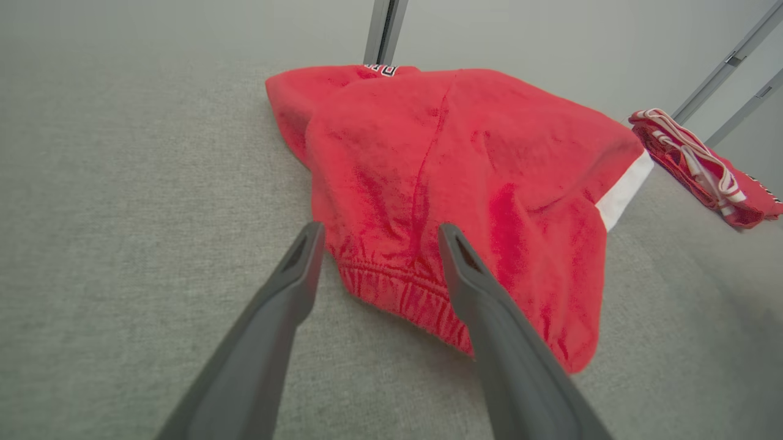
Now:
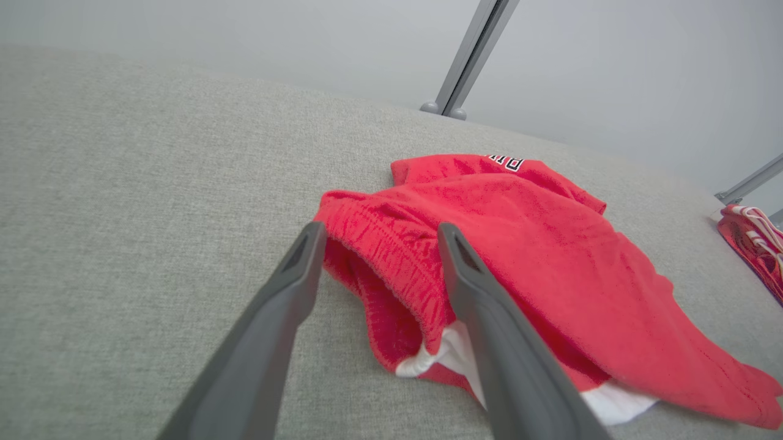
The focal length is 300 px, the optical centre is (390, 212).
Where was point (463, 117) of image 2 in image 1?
hidden
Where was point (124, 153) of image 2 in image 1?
out of view
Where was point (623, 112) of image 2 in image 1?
[544, 59]
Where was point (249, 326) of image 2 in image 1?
on the gripper
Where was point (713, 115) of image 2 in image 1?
[630, 52]
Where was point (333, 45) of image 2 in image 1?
[241, 20]
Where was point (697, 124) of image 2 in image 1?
[616, 63]
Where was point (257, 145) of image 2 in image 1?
[121, 83]
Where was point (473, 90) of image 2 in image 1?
[395, 53]
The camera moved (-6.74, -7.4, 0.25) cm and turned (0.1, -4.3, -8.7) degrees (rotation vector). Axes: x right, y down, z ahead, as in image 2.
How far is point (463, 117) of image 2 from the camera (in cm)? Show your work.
In image 1: hidden, so can't triangulate
Depth by eye ≈ 66.6 cm
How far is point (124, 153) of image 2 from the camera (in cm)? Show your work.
In image 1: out of view, so can't triangulate
Depth by eye ≈ 18.9 cm
